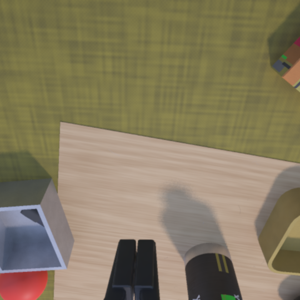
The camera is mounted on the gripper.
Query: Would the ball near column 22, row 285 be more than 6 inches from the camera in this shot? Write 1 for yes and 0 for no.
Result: 1
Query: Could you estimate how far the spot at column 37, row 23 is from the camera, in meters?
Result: around 0.222 meters
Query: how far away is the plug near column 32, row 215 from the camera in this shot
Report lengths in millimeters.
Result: around 319 millimeters
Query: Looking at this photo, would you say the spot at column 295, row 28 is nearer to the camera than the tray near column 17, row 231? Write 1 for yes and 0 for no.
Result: 1
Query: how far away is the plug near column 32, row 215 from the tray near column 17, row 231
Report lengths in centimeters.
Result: around 4.5 centimeters
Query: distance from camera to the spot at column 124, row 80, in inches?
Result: around 9.7 inches
